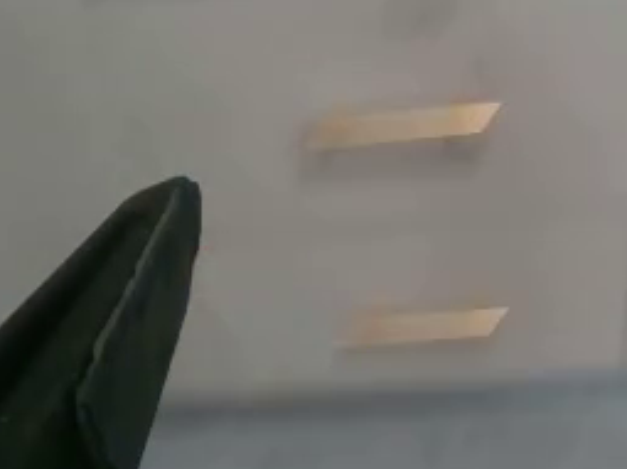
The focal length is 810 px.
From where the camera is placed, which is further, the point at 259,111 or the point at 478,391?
the point at 478,391

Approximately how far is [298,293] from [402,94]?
0.784 feet

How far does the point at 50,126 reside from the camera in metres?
0.667

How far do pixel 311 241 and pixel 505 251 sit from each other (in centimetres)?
17.6

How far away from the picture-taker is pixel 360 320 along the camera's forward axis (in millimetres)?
788

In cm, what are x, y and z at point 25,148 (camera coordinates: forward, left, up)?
(68.3, 22.6, 6.9)

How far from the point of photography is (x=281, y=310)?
31.02 inches

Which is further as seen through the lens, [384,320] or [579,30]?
[384,320]

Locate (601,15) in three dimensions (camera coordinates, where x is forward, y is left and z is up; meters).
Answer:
(0.557, -0.210, 0.160)

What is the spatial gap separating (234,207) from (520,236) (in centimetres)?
25.2

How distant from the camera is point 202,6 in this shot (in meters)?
0.584

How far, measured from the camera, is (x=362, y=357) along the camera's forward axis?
82.9 cm

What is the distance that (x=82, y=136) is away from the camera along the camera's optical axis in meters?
0.670

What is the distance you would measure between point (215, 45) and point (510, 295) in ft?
1.181

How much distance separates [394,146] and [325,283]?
0.552 ft

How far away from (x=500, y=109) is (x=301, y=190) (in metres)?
0.181

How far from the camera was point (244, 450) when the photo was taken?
965 mm

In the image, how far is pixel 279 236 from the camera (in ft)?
2.377

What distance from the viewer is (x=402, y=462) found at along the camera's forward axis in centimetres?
89.0

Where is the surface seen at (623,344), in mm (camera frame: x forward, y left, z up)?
(792, -320, -115)

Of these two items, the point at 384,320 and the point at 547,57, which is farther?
the point at 384,320
